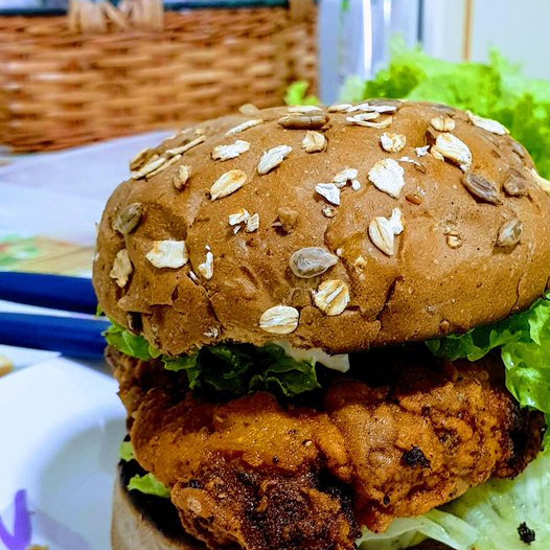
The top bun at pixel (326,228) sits 30.2 centimeters from the camera.
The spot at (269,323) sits 30.0 centimeters from the camera.
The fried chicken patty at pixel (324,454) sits 30.9 centimeters from the camera.
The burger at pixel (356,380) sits 32.3 centimeters from the camera.
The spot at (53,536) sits 36.5 centimeters from the camera.
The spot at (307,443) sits 30.9 centimeters from the camera.
